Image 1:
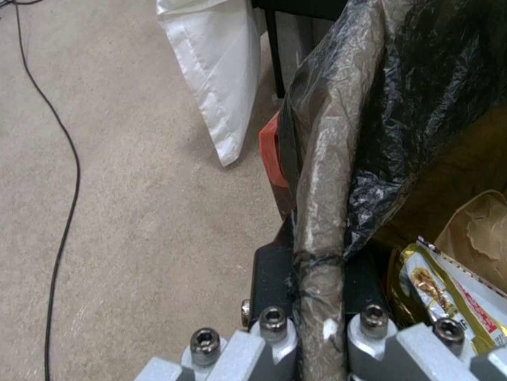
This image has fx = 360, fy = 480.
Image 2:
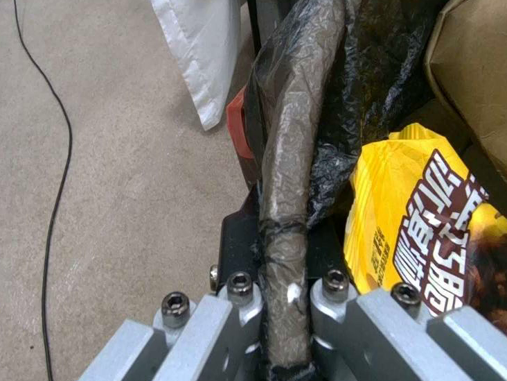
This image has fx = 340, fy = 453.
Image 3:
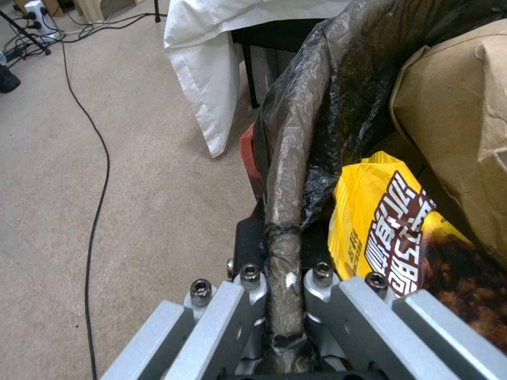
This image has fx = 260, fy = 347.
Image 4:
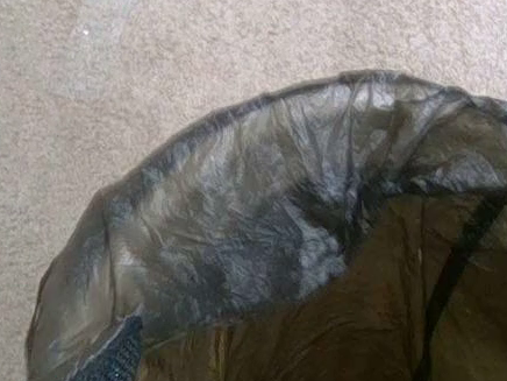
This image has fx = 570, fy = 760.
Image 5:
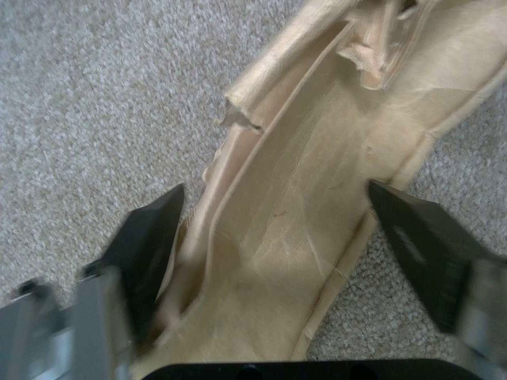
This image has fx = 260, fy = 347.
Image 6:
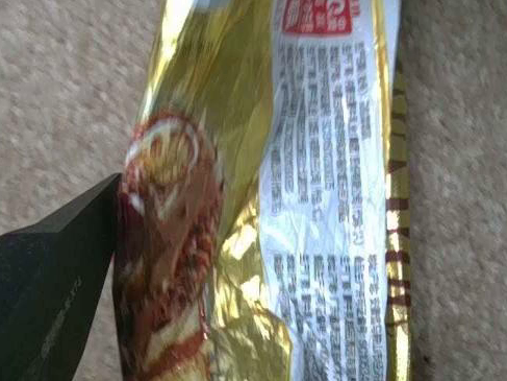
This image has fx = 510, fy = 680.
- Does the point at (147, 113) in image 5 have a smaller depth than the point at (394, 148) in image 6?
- no
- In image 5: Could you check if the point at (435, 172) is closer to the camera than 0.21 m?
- yes
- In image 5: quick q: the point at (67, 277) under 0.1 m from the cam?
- no
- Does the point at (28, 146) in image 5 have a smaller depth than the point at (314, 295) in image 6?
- no
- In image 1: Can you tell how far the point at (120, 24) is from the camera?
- 1.298 m
